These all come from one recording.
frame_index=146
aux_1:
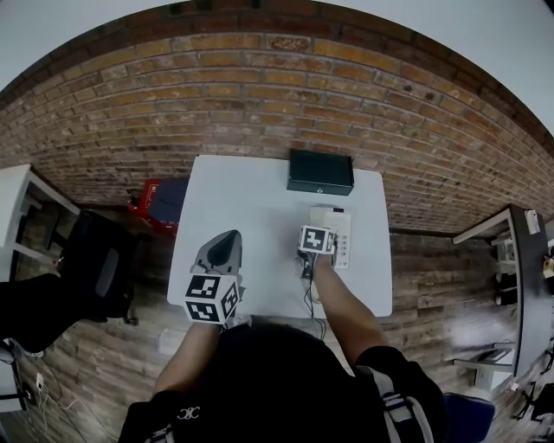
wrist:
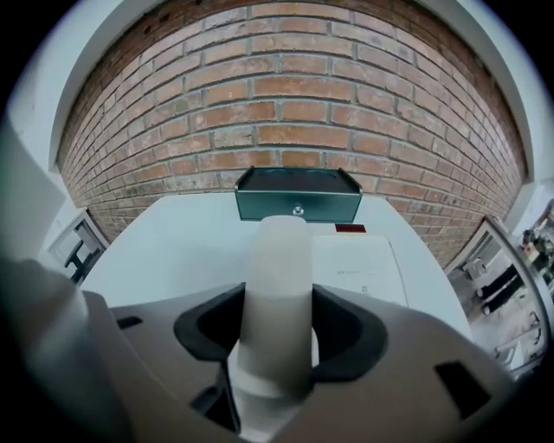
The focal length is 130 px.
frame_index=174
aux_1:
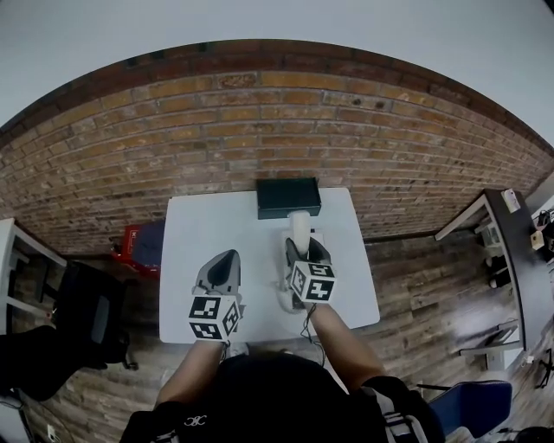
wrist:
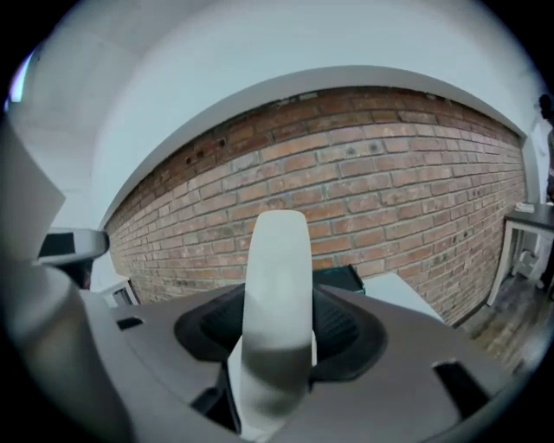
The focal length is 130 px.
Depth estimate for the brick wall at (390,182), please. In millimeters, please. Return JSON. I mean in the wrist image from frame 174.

{"estimate_mm": 359}

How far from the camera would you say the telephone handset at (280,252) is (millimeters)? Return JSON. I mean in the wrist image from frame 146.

{"estimate_mm": 108}

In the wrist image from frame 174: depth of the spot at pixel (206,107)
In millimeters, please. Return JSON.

{"estimate_mm": 308}

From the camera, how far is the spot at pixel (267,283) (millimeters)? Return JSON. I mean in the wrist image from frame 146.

{"estimate_mm": 96}

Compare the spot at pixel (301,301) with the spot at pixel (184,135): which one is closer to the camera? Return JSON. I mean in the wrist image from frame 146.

{"estimate": "spot at pixel (301,301)"}

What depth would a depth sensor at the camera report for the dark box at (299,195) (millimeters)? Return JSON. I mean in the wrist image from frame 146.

{"estimate_mm": 232}

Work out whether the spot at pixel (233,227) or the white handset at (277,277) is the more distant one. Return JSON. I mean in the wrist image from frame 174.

{"estimate": "spot at pixel (233,227)"}

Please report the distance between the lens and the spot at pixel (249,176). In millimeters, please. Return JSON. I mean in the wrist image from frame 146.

{"estimate_mm": 293}

